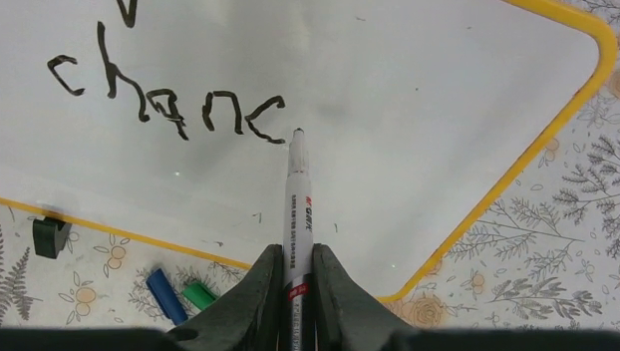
Q1. What's the distance to the spot at pixel column 309, row 264 from the camera position (meters)?
A1. 0.129

Q2. What's the distance to the board near column 432, row 78 from the camera position (meters)?
A2. 0.186

Q3. What's the distance to the white marker near column 296, row 208 from the camera position (meters)?
A3. 0.147

